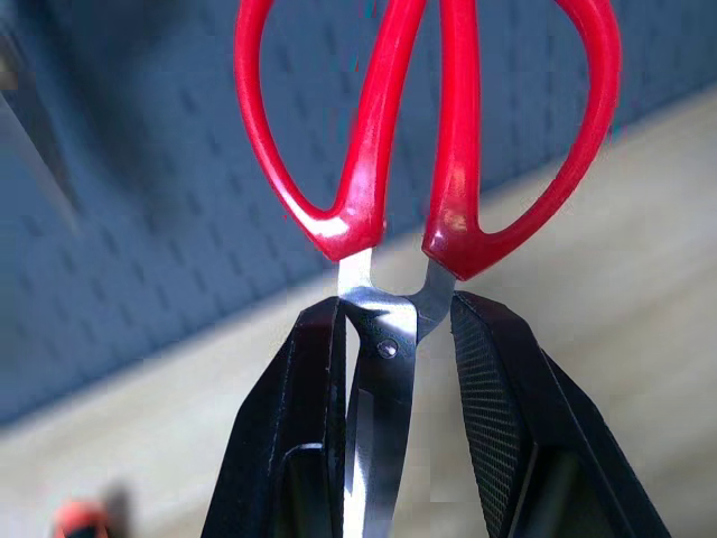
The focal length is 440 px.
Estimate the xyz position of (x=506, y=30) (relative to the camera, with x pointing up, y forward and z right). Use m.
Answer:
(0.136, 0.245, 0.086)

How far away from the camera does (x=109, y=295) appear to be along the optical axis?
274mm

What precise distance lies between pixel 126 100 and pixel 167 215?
68 millimetres

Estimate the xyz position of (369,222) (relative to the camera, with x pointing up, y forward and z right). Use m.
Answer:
(0.010, 0.090, 0.003)

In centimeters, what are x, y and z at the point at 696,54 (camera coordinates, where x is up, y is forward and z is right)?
(14.9, 29.6, 23.5)

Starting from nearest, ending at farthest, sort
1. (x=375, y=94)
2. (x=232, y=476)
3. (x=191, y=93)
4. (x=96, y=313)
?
(x=232, y=476)
(x=375, y=94)
(x=191, y=93)
(x=96, y=313)

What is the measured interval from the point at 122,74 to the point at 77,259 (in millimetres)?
113

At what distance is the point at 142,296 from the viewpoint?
0.282 m

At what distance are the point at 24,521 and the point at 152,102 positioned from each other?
25.2 centimetres

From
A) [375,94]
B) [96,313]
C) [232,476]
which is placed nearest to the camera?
[232,476]

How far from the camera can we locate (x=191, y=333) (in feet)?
1.028

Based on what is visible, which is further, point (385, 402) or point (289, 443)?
point (385, 402)

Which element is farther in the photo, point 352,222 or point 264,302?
point 264,302

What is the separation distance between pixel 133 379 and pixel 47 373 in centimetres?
5.4

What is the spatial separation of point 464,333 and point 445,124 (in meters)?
0.042

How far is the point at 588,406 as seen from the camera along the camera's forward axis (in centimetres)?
6.5

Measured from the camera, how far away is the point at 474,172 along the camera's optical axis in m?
0.086

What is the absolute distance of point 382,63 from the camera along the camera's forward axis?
83mm

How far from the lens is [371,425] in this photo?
97mm

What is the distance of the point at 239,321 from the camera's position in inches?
12.59

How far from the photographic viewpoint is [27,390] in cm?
30.0

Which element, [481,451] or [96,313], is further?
[96,313]

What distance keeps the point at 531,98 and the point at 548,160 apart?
2.15 inches
